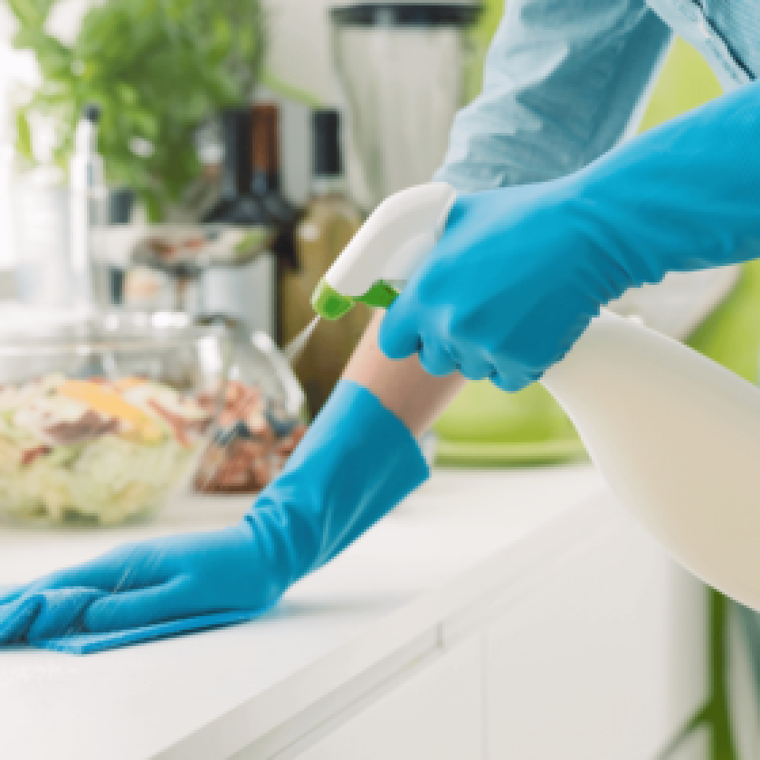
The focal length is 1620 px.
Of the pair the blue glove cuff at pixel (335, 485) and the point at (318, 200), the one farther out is the point at (318, 200).
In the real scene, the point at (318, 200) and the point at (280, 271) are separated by 0.3 ft, point to point.
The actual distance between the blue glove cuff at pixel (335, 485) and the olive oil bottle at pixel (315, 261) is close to 1.6 ft.
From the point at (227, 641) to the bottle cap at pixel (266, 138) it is 2.2 ft.
